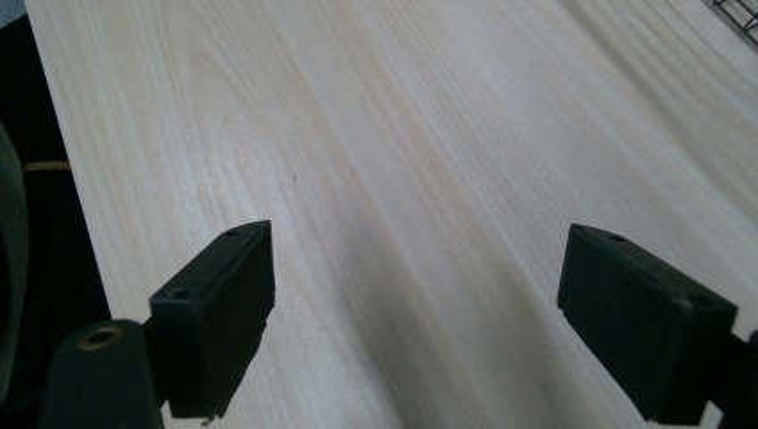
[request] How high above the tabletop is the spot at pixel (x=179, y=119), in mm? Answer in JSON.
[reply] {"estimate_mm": 0}
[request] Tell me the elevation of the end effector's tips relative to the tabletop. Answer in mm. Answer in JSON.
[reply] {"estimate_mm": 22}
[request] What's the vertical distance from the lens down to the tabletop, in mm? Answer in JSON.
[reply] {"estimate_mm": 133}
